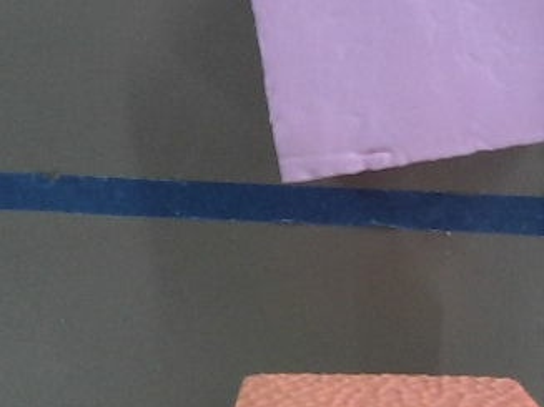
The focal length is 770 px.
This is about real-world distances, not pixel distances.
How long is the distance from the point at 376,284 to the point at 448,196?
28 millimetres

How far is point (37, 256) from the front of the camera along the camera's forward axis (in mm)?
203

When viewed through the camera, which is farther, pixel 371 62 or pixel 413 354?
pixel 413 354

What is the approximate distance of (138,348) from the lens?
0.203 m

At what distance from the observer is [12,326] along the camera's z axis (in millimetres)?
206

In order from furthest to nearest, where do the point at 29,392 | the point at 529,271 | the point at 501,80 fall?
the point at 29,392 → the point at 529,271 → the point at 501,80

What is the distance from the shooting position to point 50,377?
0.678ft

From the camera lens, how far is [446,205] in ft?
0.616

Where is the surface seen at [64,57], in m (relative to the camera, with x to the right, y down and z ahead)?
(-0.052, -0.037, 0.197)

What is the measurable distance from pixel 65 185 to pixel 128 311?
36mm

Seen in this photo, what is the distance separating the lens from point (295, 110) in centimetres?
13.3

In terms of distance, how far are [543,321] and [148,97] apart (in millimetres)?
113

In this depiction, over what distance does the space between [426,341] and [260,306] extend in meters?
0.042

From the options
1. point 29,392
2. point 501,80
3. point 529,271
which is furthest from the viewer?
point 29,392

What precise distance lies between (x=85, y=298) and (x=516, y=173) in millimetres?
113

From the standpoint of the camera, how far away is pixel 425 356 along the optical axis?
0.193m

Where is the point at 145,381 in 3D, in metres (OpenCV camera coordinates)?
(-0.032, 0.045, 0.203)

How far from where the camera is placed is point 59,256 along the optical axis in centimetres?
20.3

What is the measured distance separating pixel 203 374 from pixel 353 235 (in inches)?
2.06

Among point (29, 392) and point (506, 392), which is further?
point (29, 392)

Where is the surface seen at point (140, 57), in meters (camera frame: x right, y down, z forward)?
(-0.033, -0.037, 0.195)

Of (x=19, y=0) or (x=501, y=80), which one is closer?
(x=501, y=80)

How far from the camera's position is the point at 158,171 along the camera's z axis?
0.197 m
